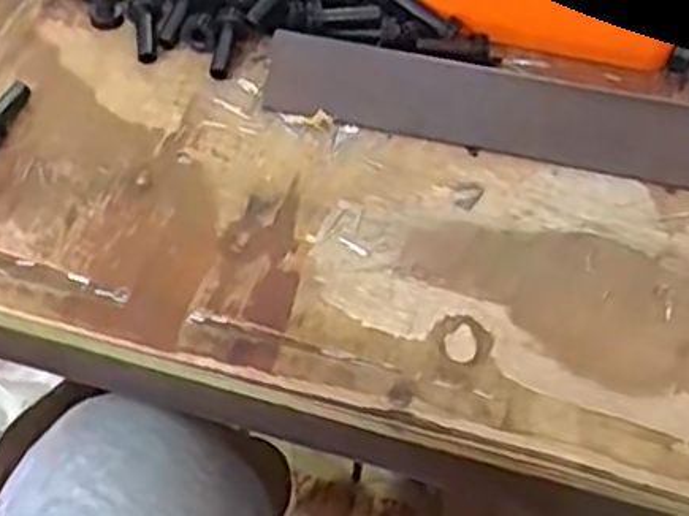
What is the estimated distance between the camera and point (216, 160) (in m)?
0.447

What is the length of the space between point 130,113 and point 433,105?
14.9 cm

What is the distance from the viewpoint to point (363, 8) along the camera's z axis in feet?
1.580

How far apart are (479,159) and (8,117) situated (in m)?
0.229

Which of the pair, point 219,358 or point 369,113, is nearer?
point 219,358

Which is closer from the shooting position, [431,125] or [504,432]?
[504,432]

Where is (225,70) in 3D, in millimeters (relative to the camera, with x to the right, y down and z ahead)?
(-61, -96, 477)

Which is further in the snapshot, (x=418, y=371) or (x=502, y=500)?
(x=502, y=500)

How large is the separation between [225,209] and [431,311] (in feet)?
0.348

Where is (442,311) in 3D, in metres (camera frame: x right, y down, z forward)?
(0.042, 0.023, 0.402)

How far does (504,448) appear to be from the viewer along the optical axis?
37.0 cm

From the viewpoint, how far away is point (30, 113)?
45.8 centimetres

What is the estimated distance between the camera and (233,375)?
38.2 cm

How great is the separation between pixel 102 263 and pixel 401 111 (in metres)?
0.159

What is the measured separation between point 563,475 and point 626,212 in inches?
5.26

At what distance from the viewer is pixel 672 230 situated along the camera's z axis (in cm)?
42.8

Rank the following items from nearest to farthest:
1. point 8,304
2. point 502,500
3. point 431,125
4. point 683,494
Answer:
point 683,494, point 8,304, point 431,125, point 502,500

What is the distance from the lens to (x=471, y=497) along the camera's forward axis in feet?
3.525

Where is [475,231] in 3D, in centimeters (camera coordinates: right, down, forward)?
(6.0, -1.2, 42.8)

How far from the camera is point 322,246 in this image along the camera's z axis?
16.52 inches

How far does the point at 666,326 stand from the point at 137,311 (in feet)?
0.737

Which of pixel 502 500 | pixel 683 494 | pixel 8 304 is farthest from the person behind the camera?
pixel 502 500

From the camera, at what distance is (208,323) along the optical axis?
0.394 m
